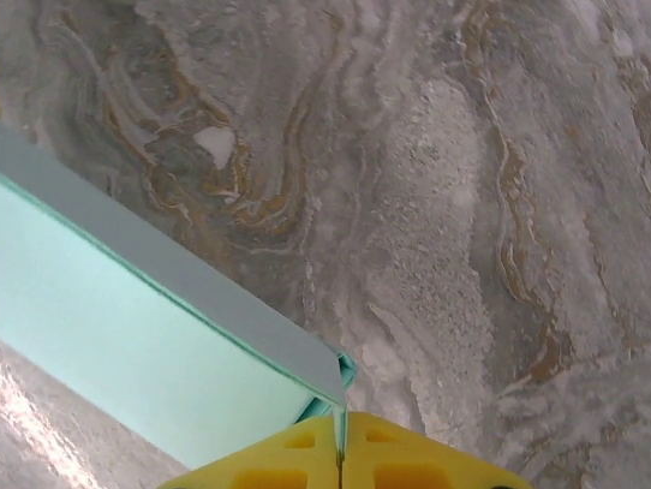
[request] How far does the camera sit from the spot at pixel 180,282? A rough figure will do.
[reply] About 4 in.
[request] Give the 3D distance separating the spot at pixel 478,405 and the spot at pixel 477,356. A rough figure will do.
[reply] About 1 in.
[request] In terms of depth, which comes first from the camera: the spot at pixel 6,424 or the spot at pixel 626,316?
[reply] The spot at pixel 6,424.
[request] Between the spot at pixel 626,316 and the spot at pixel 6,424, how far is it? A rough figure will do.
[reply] About 12 in.
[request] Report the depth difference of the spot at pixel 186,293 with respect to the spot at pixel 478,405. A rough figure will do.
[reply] About -5 in.
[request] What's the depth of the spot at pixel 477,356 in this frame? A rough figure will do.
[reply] About 9 in.
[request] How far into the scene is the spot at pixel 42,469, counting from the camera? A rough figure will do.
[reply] About 8 in.
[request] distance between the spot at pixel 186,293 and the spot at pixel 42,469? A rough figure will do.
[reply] About 6 in.
